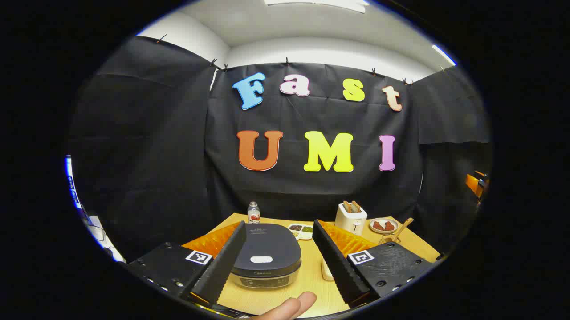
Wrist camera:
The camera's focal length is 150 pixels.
Between pixel <340, 165> and the white toaster at pixel <351, 218>, the more distant from the lens is pixel <340, 165>.
Of pixel <190, 198> and pixel <312, 66>, the one sitting further away is pixel <312, 66>.
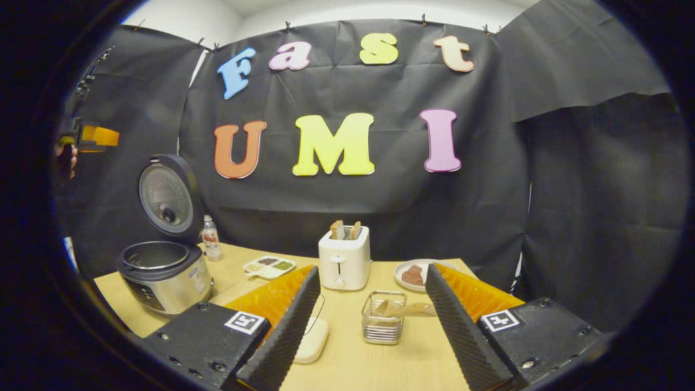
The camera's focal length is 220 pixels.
Between the white toaster at pixel <344, 261> and the condiment tray at pixel <268, 265>, the more distant from the lens is the condiment tray.
Of pixel <384, 162> and pixel <237, 292>, the one sitting further away is pixel <384, 162>.
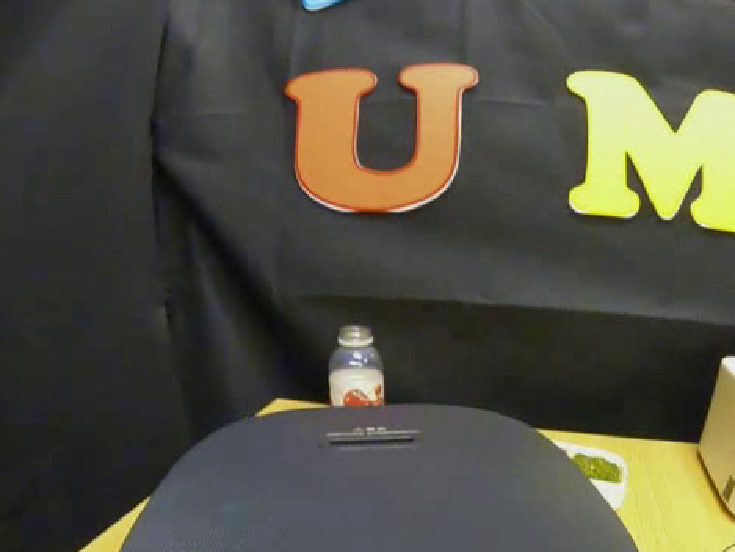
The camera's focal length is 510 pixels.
Between pixel <356, 68> and the rice cooker at pixel <375, 530>, the more distant from the lens is pixel <356, 68>.
Of pixel <720, 411> and pixel <129, 273>, the one sitting further away is pixel <129, 273>.
